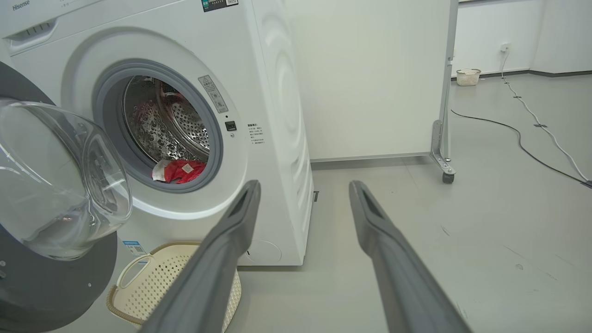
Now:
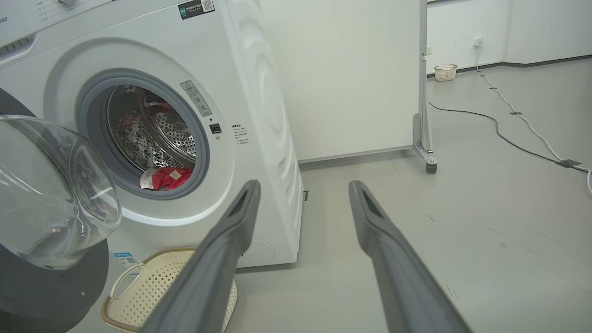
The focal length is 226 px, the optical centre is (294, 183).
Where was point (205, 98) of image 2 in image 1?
[222, 95]
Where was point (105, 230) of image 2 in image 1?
[115, 223]
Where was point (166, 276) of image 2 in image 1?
[172, 268]
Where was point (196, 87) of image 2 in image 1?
[214, 83]
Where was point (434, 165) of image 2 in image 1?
[452, 175]
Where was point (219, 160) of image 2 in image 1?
[232, 158]
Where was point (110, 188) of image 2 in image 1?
[122, 179]
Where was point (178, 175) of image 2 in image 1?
[190, 168]
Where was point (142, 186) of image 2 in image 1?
[154, 177]
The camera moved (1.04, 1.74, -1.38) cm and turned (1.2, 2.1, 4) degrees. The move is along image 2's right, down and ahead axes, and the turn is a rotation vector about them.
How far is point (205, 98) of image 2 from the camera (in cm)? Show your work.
Same point in image 1: (222, 95)
Lens distortion: small
Corrected for the turn = (222, 95) rotated by (-1.2, -2.1, -4) degrees = (207, 105)
Shift in y = 105 - 98 = 7 px, too small to triangulate
Depth ≈ 46.7 cm
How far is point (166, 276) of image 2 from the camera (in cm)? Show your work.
Same point in image 1: (172, 268)
Lens distortion: small
Corrected for the turn = (172, 268) rotated by (-1.2, -2.1, -4) degrees = (167, 284)
Shift in y = 284 - 276 = 8 px, too small to triangulate
Depth ≈ 66.8 cm
